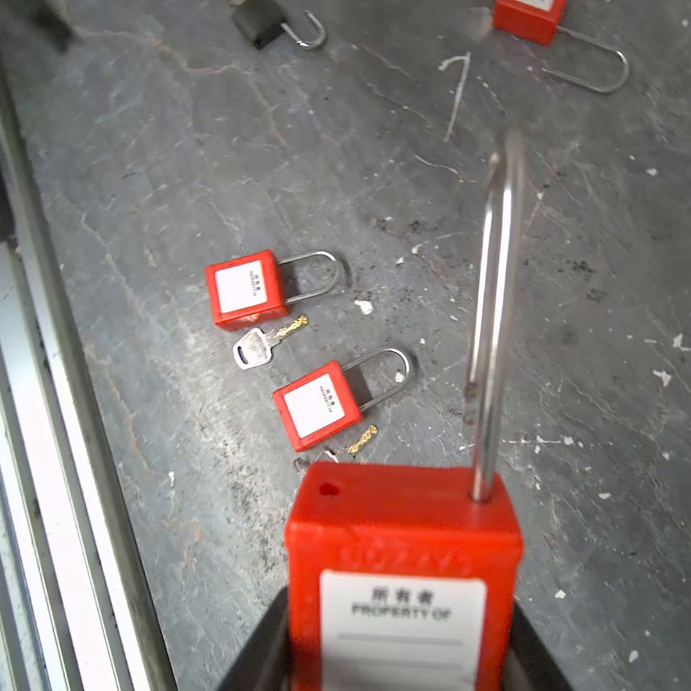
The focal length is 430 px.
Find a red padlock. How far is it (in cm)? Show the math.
Position in the image: (248, 296)
Opposite edges: (265, 251), (283, 316)
Apparent size = sqrt((283 - 265)**2 + (316 - 251)**2) = 67 px
True size ~ 4.1 cm
Distance = focal length * true size / apparent size = 430 * 4.1 / 67 = 26.3 cm
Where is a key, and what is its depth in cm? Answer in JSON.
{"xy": [252, 350], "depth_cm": 29.1}
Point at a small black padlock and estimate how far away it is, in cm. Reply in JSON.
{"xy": [257, 14], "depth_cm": 32.4}
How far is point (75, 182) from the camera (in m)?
0.321
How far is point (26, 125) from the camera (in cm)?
33.1
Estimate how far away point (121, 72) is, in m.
0.334
